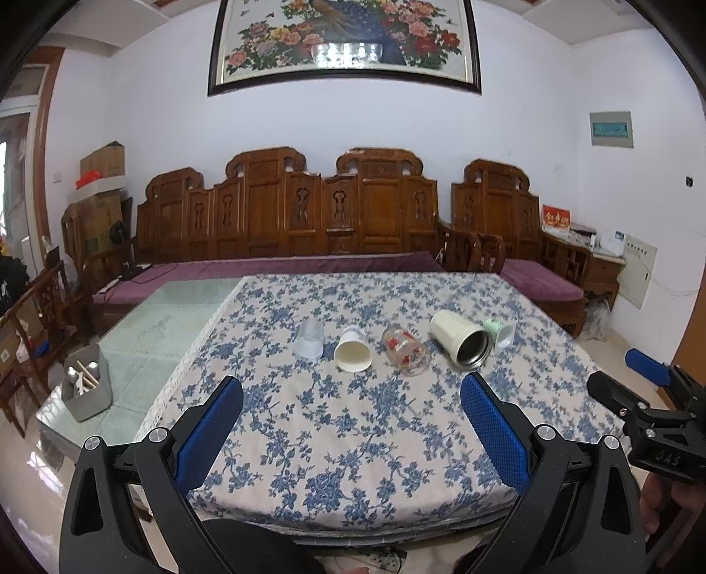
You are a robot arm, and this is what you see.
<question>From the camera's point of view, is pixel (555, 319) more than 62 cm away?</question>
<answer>yes</answer>
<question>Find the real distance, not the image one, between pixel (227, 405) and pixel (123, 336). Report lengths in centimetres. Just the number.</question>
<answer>78.4</answer>
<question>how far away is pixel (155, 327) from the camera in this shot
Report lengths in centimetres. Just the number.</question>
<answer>63.1</answer>
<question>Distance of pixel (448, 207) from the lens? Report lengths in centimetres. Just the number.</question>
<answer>160.3</answer>
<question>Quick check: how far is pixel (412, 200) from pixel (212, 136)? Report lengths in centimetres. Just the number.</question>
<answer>138.3</answer>
